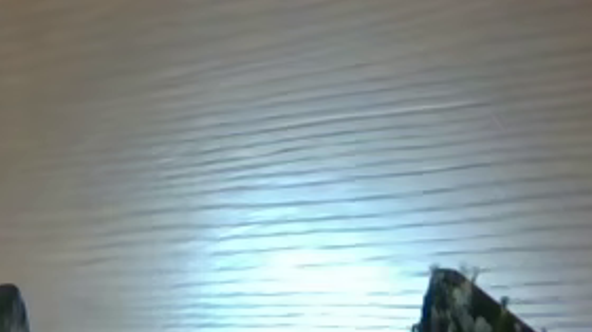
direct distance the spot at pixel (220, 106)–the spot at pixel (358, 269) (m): 0.068
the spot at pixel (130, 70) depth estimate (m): 0.219
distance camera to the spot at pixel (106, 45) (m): 0.218
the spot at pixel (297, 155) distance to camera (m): 0.219
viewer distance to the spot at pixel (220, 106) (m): 0.218
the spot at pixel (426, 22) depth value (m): 0.200
